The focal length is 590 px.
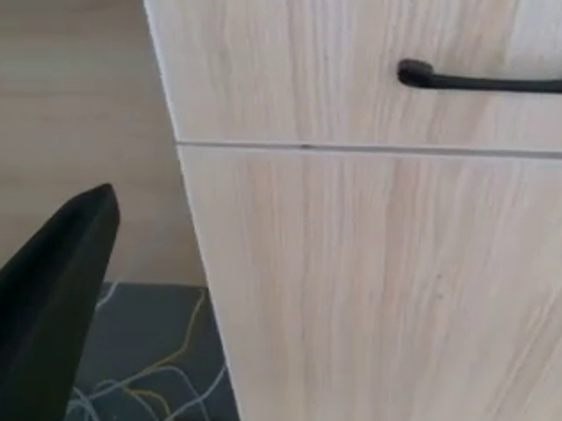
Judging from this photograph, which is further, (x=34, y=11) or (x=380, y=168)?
(x=34, y=11)

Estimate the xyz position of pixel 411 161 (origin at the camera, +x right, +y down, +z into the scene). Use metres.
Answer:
(0.097, -0.035, 0.436)

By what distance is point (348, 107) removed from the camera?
0.406 m

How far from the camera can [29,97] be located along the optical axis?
1053mm

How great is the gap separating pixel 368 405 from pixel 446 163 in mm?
409

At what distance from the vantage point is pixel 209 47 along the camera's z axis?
1.251 feet

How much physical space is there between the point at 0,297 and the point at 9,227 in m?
1.333

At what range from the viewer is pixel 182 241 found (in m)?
1.261

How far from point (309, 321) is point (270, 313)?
42mm

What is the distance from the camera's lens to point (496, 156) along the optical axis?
42.6 cm

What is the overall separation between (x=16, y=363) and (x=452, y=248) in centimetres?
46.4

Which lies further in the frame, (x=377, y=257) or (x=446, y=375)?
(x=446, y=375)

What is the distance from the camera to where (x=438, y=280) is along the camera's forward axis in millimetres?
539

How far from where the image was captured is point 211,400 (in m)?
1.170

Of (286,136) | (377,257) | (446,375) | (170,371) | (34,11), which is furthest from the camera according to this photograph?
(170,371)

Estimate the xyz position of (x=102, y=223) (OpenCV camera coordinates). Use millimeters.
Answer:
(-34, 3, 117)

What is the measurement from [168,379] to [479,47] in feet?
3.324

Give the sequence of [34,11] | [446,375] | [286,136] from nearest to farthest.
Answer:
[286,136] < [446,375] < [34,11]

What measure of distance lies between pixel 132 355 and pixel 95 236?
1.207 meters

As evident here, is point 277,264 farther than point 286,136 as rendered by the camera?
Yes

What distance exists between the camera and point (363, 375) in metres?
0.679

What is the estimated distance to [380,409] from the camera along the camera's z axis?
739 millimetres

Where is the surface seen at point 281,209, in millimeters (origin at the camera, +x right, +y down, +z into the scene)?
(1, 0, 485)
